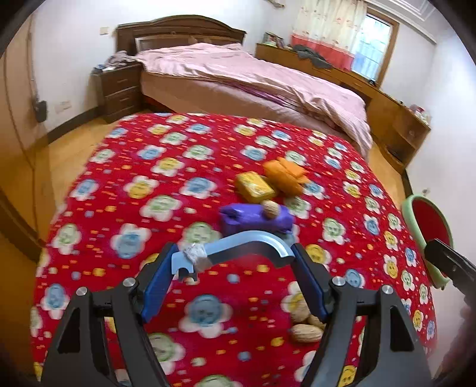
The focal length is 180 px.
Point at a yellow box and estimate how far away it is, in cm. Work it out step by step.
Position in the image: (256, 186)
Opposite edges: (242, 197), (264, 178)
Size in the image = sqrt((264 - 242)^2 + (197 - 178)^2) = 29 px
True size ≈ 3.5 cm
Depth = focal length * true size / size in the image = 180 * 3.5 / 29 = 21.7 cm
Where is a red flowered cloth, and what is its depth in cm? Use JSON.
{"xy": [149, 185], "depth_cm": 20.6}
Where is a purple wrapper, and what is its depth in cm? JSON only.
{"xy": [256, 220], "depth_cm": 16.8}
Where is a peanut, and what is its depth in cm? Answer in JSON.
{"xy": [271, 208], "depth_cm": 16.9}
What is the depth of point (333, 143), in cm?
37.7
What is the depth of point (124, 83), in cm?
117.2
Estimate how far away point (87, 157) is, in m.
1.00
